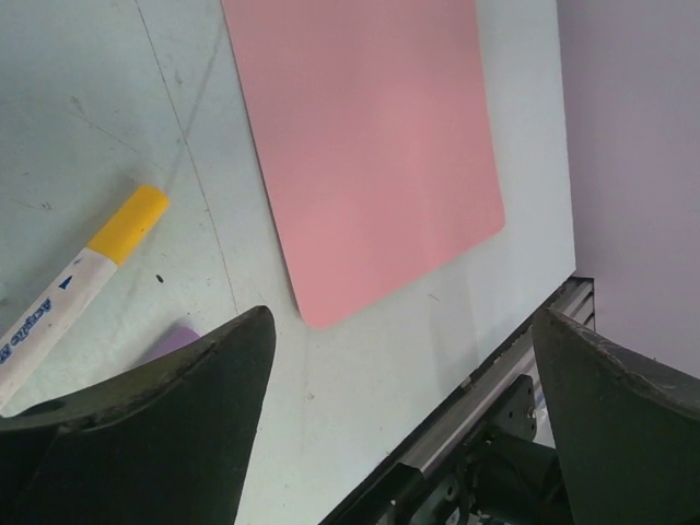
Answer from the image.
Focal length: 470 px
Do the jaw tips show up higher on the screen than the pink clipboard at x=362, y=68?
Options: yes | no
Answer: no
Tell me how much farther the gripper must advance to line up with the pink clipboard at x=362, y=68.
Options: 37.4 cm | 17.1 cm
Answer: 17.1 cm
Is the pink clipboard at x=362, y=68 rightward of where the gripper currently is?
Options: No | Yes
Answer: No
